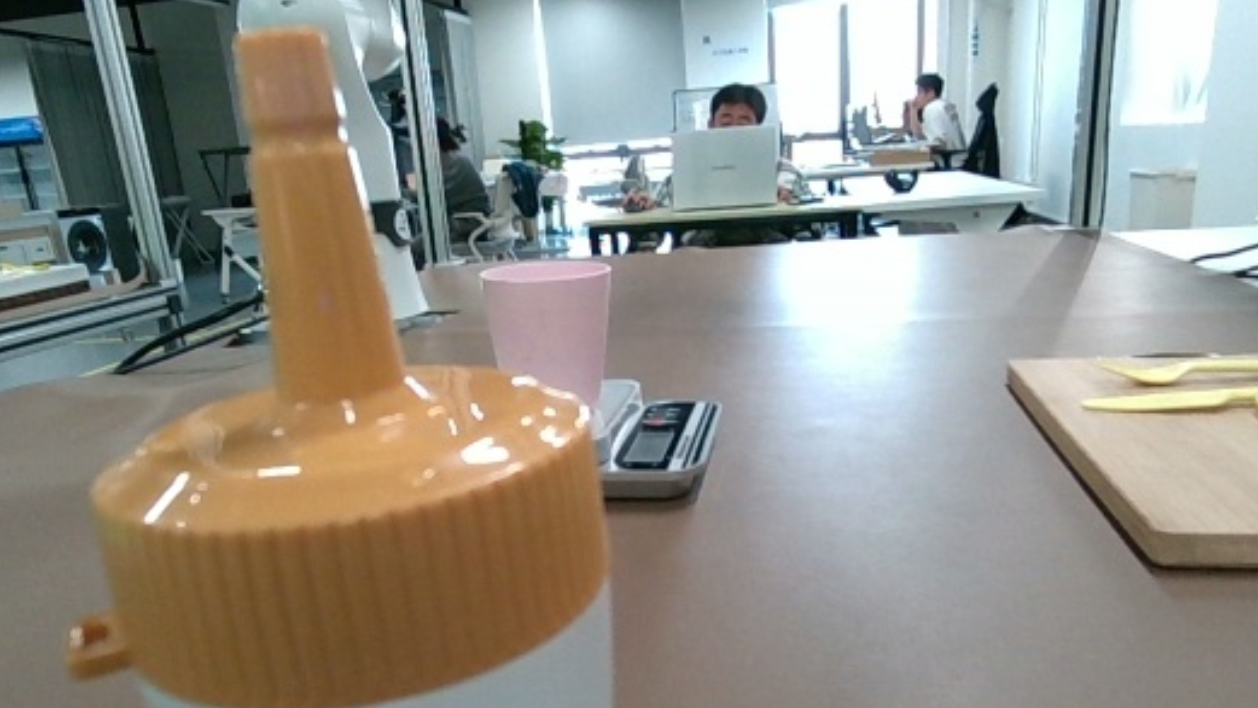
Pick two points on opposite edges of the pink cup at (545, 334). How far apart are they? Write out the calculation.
Actual span ~ 6.5 cm
Edges: (491, 334), (604, 334)
Span in pixels = 604 - 491 = 113 px
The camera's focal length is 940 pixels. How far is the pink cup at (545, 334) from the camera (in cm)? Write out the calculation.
Depth = focal length * actual span / span in pixels = 940 * 6.5 / 113 = 54.1 cm
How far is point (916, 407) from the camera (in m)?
0.66
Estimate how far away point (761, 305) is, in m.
1.10
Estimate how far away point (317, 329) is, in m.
0.09
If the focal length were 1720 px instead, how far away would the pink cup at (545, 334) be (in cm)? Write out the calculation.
Depth = focal length * actual span / span in pixels = 1720 * 6.5 / 113 = 98.9 cm
